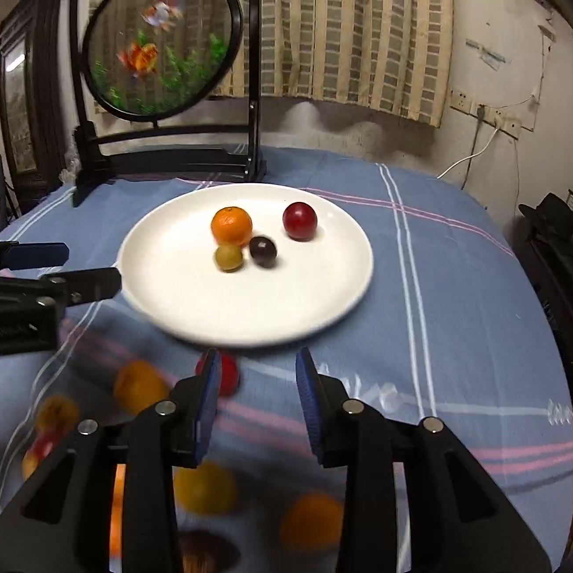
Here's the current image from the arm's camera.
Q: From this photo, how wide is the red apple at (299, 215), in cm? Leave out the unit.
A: 3.8
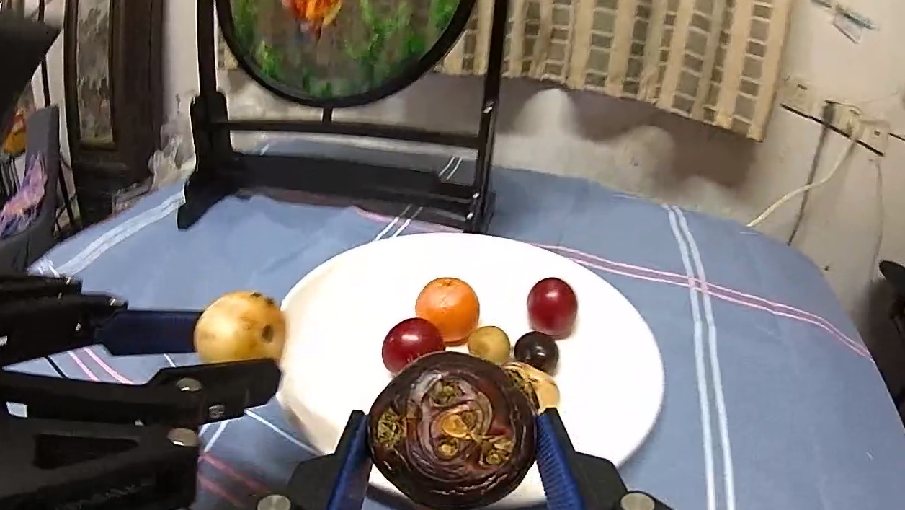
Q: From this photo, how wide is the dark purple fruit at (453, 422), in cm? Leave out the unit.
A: 4.2
